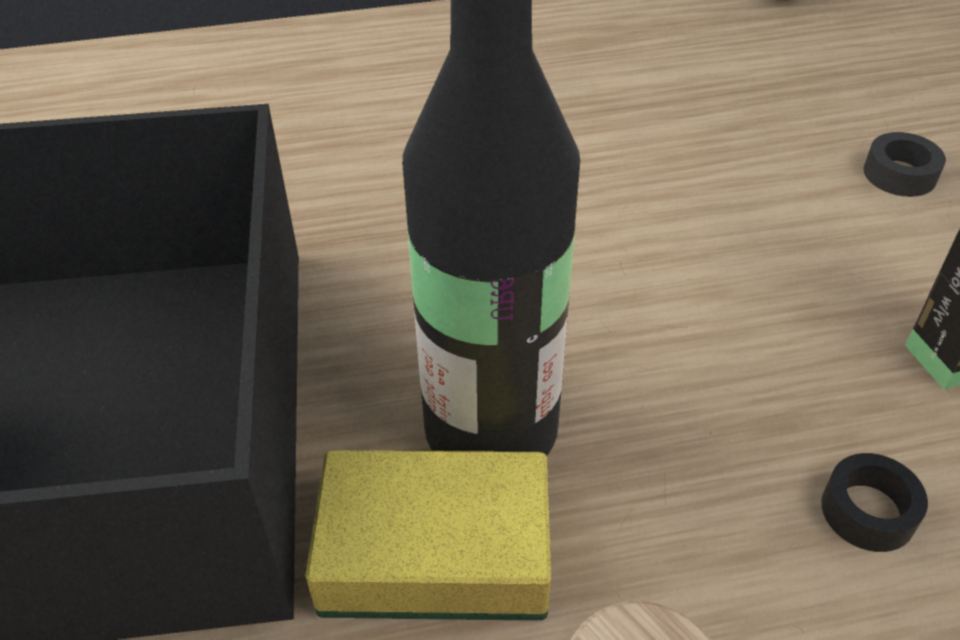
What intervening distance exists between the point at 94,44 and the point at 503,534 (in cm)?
61.3

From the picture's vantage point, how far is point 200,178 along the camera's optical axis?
0.581m

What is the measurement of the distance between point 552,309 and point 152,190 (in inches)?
11.08

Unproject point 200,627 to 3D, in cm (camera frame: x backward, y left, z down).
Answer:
(-46.0, 13.3, 14.7)

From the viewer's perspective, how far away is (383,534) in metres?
0.453

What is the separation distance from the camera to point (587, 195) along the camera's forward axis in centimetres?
68.5

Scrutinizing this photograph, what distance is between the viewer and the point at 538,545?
17.65 inches

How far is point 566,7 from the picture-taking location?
867 millimetres

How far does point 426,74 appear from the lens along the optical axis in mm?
794

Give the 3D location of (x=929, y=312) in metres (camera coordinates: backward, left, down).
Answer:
(-0.554, -0.259, -0.004)

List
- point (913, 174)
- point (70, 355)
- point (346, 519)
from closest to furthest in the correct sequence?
point (346, 519) < point (70, 355) < point (913, 174)

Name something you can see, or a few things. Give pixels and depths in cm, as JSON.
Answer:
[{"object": "sponge", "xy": [431, 536], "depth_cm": 45.2}]

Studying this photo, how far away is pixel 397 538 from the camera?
451 mm

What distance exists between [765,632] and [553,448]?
14.4 centimetres

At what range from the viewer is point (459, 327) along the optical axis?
437 millimetres

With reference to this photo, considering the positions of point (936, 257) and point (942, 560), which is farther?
point (936, 257)

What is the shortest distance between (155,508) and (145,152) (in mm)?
257

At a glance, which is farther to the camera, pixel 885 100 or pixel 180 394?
pixel 885 100
